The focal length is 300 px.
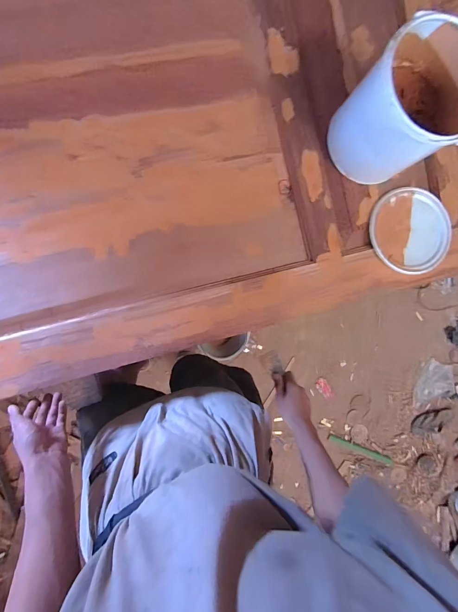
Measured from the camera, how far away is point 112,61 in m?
0.563

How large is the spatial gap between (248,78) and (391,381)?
1614mm

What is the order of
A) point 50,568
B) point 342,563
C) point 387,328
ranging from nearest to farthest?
1. point 342,563
2. point 50,568
3. point 387,328

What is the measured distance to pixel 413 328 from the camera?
170.1 cm

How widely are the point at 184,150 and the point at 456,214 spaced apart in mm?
594

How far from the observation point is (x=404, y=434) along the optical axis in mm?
1693

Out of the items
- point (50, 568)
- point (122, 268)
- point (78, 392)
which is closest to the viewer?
point (50, 568)

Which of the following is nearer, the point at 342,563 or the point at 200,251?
the point at 342,563

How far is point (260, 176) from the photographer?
0.600 meters

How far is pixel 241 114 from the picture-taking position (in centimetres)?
59.3

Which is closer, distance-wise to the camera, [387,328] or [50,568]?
[50,568]

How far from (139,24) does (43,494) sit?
2.656 ft

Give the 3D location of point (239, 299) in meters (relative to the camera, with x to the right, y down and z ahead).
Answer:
(0.021, -0.012, 0.598)

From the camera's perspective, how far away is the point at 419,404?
1.703 metres

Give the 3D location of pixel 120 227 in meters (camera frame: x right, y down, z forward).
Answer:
(-0.203, -0.146, 0.568)

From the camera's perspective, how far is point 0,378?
543 millimetres

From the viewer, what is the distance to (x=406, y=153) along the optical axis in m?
0.511

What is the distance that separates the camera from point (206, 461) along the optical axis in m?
0.441

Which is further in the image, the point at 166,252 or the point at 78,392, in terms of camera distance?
the point at 78,392

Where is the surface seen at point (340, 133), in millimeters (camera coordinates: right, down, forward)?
(205, -317, 561)

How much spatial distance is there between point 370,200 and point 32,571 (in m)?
0.794

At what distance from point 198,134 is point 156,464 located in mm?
572

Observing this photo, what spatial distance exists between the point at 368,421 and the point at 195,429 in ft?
4.815
